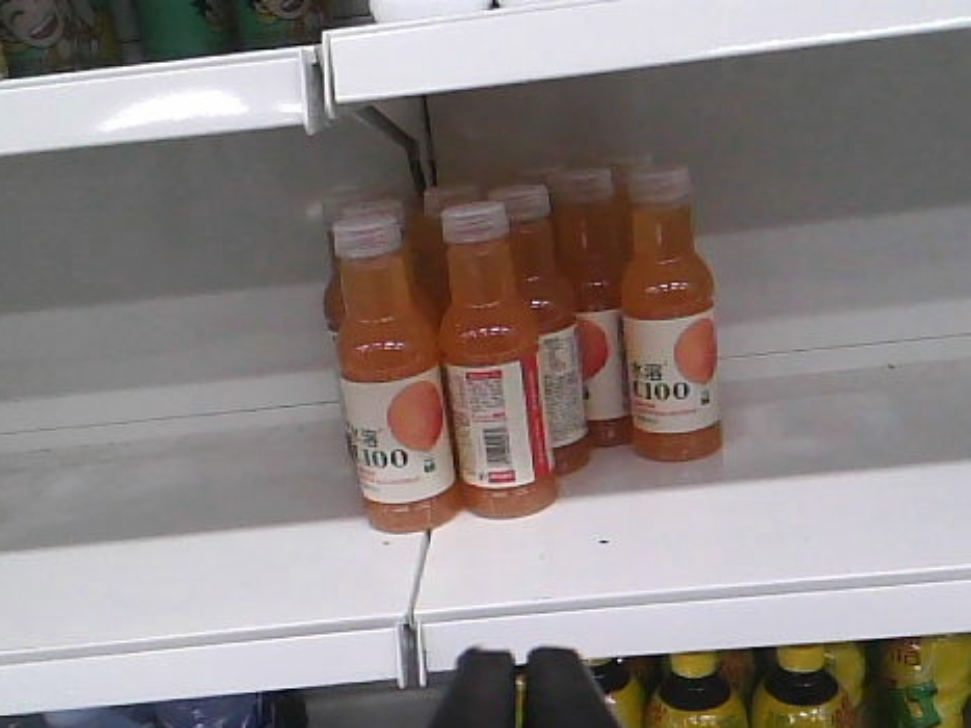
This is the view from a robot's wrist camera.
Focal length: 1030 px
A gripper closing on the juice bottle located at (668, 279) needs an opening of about two inches.
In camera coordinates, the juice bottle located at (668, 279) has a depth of twenty-seven inches.
